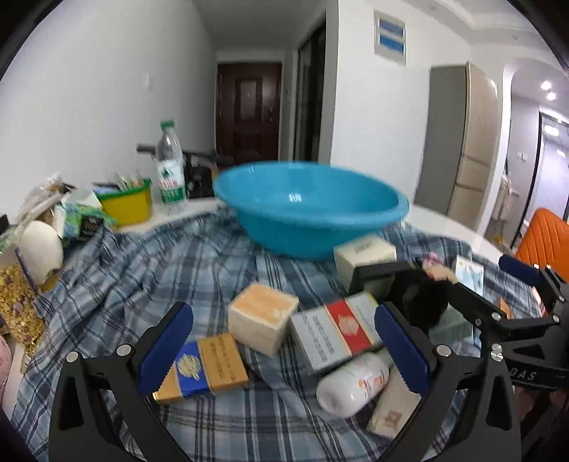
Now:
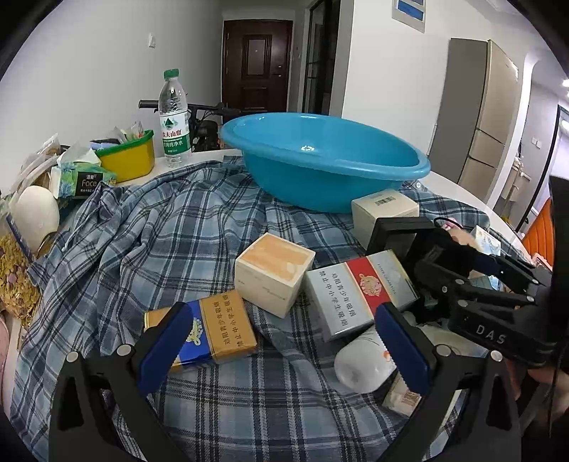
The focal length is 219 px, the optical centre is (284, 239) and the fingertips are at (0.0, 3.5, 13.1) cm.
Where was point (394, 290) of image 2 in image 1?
[370, 328]
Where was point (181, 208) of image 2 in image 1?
[179, 258]
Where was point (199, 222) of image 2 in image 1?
[196, 271]
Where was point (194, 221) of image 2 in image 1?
[191, 270]
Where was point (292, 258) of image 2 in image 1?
[278, 305]
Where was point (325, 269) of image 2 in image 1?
[307, 314]
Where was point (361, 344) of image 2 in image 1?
[339, 376]
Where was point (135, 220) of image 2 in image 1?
[137, 267]
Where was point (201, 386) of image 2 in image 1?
[199, 414]
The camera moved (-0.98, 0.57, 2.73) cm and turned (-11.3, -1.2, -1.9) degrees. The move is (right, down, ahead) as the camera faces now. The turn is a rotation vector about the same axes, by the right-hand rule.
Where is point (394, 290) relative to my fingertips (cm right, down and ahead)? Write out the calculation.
Same point in image 1: (370, 328)
Lens distortion: too large to triangulate
Estimated depth: about 15.9 cm
Right of the camera: about 9.0 cm
Down from the camera: about 4.2 cm
From the fingertips = (right, down, depth) - fingertips = (9.0, 4.2, 15.9) - (0.0, 3.5, 13.1) = (9.0, 0.7, 2.8) cm
Is that point where the fingertips would close? no
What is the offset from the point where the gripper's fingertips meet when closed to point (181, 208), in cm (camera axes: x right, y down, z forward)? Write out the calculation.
Same point in image 1: (179, 258)
Lens distortion: small
Without the rotation = (179, 258) rotated by (11.3, 1.2, 1.9) degrees = (184, 211)
Parallax in x = 184 - 181 = 3 px, too small to triangulate
Estimated depth: about 26.3 cm
Right of the camera: about -13.5 cm
Down from the camera: about -4.1 cm
From the fingertips = (right, down, depth) - fingertips = (-13.5, -4.1, 26.3) - (0.0, 3.5, 13.1) = (-13.5, -7.6, 13.2) cm
Is that point where the fingertips would close? no
